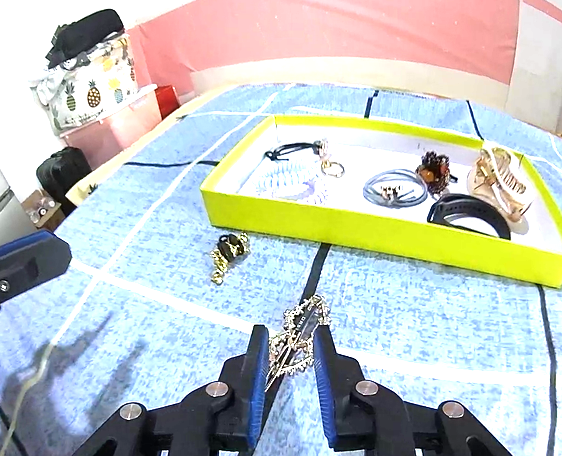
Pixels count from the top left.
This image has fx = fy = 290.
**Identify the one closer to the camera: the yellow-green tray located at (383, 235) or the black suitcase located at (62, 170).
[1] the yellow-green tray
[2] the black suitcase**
1

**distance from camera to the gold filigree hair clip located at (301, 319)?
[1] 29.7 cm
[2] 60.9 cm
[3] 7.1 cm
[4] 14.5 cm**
4

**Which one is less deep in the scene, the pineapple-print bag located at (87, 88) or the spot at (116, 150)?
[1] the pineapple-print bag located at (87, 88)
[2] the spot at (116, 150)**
1

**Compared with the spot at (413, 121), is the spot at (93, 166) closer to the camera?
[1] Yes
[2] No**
2

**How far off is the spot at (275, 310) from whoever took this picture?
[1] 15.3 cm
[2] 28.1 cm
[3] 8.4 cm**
1

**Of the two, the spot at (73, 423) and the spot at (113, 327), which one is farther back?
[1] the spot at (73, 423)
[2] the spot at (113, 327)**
2

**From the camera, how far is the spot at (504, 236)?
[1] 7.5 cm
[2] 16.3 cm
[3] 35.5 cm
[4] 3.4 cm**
2

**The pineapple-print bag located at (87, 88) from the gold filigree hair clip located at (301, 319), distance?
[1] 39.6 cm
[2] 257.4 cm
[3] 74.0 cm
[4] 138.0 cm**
4

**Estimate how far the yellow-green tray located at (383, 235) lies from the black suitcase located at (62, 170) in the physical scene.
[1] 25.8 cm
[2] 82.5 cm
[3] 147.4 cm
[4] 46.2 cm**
3

